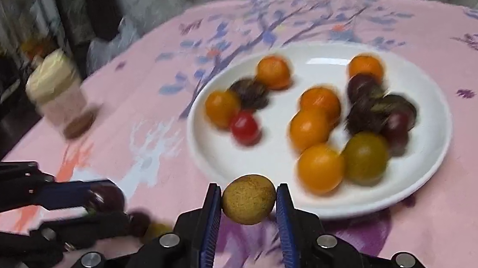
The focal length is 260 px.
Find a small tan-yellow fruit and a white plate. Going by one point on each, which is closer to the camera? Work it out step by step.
Small tan-yellow fruit: pixel (249, 199), depth ≈ 11.7 cm
White plate: pixel (430, 167), depth ≈ 15.4 cm
Depths: 11.7 < 15.4
Closer to the camera: small tan-yellow fruit
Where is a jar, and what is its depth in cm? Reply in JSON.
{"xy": [57, 95], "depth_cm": 29.9}
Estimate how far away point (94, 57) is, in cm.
112.6
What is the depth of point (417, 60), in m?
0.318
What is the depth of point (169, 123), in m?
0.319
